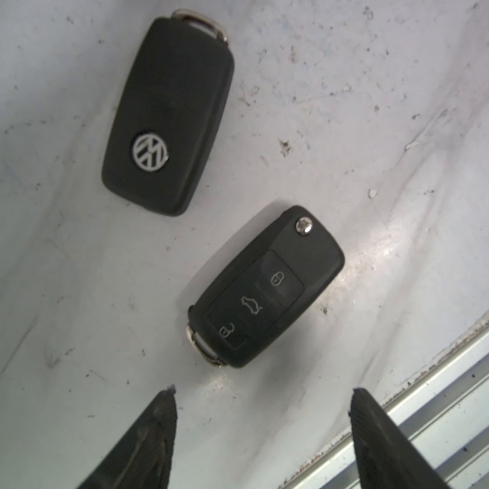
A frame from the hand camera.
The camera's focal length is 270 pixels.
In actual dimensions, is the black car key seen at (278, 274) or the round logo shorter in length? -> round logo
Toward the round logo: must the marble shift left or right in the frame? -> left
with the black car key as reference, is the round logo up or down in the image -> up
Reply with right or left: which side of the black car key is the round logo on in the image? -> left
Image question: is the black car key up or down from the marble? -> down
